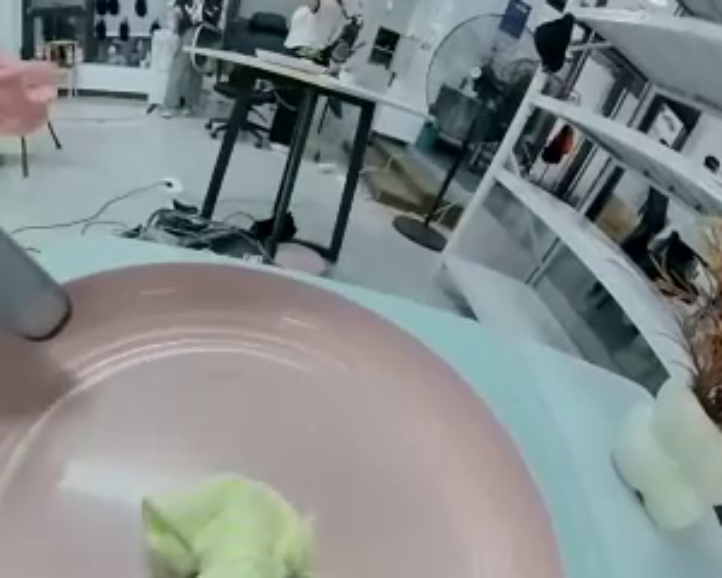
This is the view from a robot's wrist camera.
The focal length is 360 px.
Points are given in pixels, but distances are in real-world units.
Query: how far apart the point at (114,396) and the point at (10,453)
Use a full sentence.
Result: The point at (10,453) lies at a distance from the point at (114,396) of about 4.9cm.
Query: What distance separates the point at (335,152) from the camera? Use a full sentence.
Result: From the viewpoint of this photo, the point at (335,152) is 379.8cm away.
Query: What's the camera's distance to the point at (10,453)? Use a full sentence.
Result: Relative to the camera, the point at (10,453) sits at a depth of 8.2cm.
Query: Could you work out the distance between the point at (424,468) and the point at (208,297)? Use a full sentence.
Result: The direct distance between the point at (424,468) and the point at (208,297) works out to 13.0cm.
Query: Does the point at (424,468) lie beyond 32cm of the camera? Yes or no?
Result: no
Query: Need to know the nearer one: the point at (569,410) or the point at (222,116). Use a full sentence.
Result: In the comparison between the point at (569,410) and the point at (222,116), the closer to the camera is the point at (569,410).
